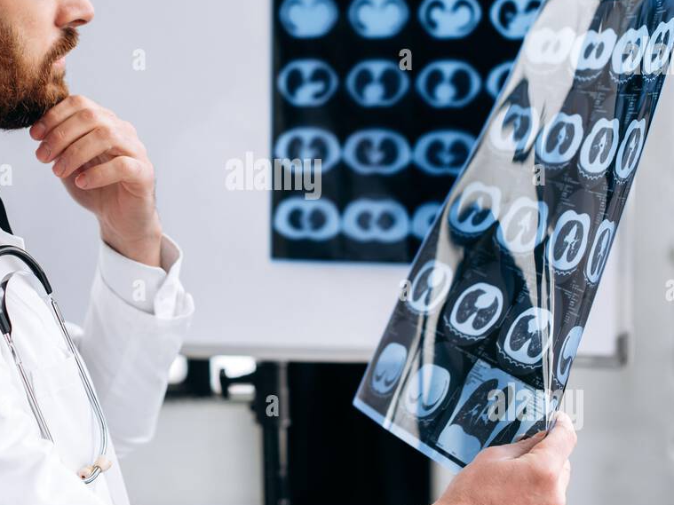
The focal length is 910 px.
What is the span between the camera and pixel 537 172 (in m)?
0.91

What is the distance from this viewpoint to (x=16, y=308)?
2.86ft

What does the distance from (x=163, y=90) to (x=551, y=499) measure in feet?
3.74

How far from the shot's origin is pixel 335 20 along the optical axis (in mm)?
1667

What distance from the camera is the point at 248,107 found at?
5.51ft

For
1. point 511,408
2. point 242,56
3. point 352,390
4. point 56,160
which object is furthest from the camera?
point 352,390

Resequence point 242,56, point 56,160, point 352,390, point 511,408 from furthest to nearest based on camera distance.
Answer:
1. point 352,390
2. point 242,56
3. point 56,160
4. point 511,408

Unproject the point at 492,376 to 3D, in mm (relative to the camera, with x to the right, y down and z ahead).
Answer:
(149, 120, 894)

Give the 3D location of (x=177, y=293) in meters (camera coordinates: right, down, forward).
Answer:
(-0.21, 0.05, 1.17)

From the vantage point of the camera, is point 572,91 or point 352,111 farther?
point 352,111

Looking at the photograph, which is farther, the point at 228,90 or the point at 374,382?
the point at 228,90

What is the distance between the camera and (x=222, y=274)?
1703 millimetres

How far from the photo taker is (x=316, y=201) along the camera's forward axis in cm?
170

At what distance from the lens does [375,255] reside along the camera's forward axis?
170 cm

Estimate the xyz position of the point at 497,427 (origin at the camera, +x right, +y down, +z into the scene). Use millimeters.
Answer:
(152, 165, 880)

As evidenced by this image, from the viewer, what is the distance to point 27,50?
916 millimetres

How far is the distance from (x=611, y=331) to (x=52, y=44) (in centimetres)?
115

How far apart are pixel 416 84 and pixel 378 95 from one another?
0.07 meters

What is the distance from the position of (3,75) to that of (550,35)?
0.57 meters

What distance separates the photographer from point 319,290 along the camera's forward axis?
171 cm

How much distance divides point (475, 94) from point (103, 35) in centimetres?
71

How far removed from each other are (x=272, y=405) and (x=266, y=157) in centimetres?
50

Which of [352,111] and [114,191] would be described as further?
[352,111]
